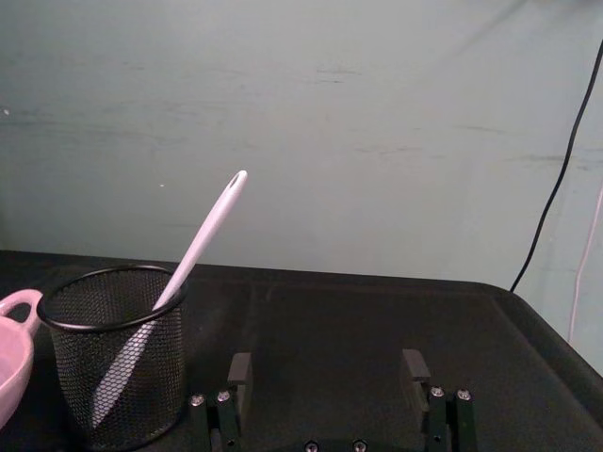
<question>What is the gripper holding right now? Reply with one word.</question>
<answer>Nothing</answer>
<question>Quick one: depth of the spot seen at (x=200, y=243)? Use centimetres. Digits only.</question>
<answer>26.5</answer>
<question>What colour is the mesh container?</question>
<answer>The mesh container is black.</answer>
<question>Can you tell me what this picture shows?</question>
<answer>An open gripper faces a dark surface against a pale wall, with a mesh holder containing a long light-coloured utensil on the left beside part of a pink cup.</answer>
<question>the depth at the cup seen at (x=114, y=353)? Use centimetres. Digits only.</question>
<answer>21.9</answer>
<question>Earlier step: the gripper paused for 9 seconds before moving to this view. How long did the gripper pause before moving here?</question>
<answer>It paused for 9 seconds.</answer>
